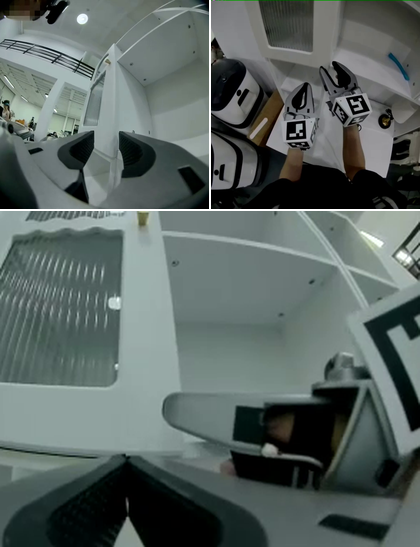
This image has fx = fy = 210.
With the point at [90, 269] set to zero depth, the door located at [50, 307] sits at -3.4 centimetres.
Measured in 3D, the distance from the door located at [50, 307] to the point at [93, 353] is 8.4 centimetres.
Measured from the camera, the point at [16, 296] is 17.5 centimetres away.
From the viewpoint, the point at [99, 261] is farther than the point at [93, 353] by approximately 3.9 centimetres.
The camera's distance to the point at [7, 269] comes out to 17.8 centimetres.
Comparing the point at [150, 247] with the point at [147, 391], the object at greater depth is the point at [150, 247].
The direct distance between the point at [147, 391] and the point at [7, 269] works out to 26.1 centimetres.
